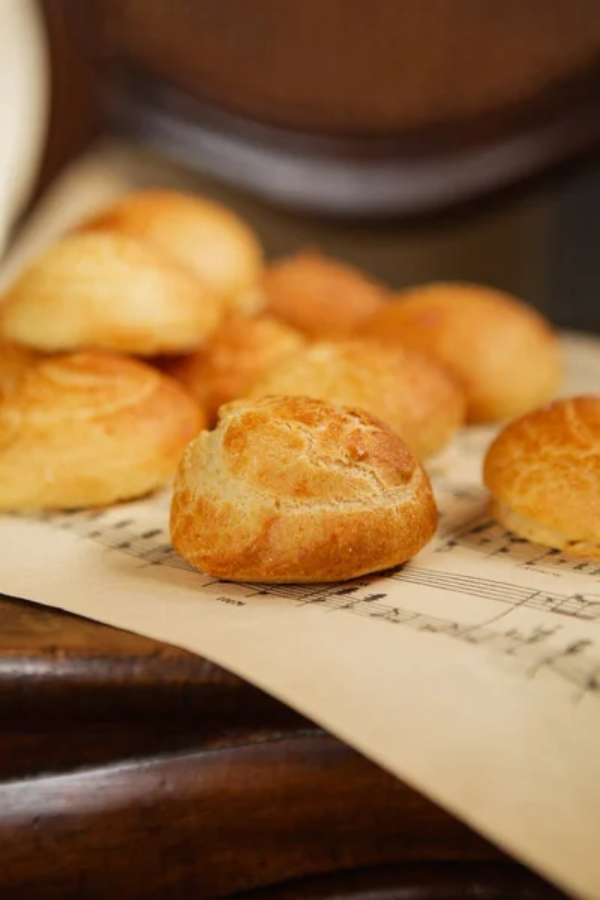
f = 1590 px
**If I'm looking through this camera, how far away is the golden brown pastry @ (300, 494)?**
30.4 cm

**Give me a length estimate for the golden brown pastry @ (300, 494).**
5.0 cm

